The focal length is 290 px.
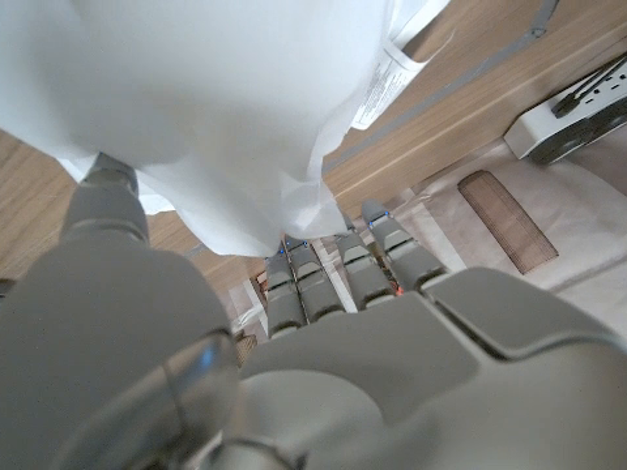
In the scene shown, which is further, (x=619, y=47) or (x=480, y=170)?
(x=480, y=170)

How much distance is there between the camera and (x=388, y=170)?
15.82 inches

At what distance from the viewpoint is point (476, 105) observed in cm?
33.9

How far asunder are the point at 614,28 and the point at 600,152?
213 mm

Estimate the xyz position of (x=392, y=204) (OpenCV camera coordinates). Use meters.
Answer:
(0.140, -0.051, 0.539)

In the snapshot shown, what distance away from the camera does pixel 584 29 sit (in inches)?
11.50

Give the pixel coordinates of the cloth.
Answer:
(222, 118)

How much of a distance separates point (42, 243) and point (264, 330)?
1.421 feet

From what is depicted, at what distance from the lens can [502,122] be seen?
1.459 ft

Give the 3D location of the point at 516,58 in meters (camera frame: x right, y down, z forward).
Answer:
(0.182, -0.147, 0.282)

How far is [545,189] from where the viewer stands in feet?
1.510

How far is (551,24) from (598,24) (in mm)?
86

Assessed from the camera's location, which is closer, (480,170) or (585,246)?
(585,246)

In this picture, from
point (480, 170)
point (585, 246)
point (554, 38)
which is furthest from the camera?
point (480, 170)

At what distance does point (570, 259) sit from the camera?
0.429m

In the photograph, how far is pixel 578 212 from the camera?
0.437 metres

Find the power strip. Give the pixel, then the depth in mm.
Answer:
(588,106), 415 mm

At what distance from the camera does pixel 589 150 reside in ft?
1.569

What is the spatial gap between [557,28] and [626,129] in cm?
32.8
